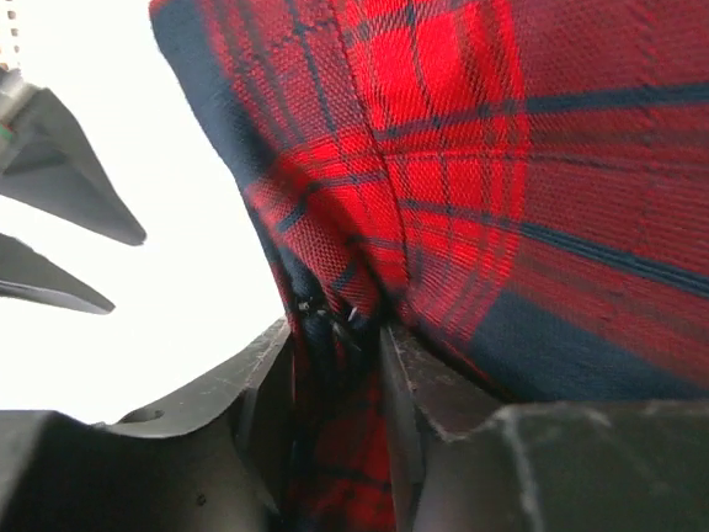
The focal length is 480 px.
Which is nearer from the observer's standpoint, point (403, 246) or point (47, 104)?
point (403, 246)

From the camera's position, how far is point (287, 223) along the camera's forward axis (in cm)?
11.9

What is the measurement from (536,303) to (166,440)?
7.2 centimetres

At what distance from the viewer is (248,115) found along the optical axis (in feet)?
0.387

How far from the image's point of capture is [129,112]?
11.47 inches

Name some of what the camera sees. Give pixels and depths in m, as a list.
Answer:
- plaid cloth (480, 152): 0.092 m

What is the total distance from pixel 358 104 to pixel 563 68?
1.73 inches

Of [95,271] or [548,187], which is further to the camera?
[95,271]

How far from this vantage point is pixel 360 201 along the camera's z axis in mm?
116

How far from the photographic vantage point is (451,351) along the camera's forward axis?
4.48 inches

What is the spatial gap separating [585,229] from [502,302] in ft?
0.078

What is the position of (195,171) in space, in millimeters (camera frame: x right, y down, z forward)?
(-84, -50, 256)

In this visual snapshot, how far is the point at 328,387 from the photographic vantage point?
0.136 metres

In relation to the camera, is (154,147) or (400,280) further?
(154,147)

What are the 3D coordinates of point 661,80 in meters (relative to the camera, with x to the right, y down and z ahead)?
(0.044, -0.027, 0.068)

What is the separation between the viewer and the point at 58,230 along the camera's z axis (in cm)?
45.4

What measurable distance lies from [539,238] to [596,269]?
0.011 m

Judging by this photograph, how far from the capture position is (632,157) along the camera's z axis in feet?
0.244
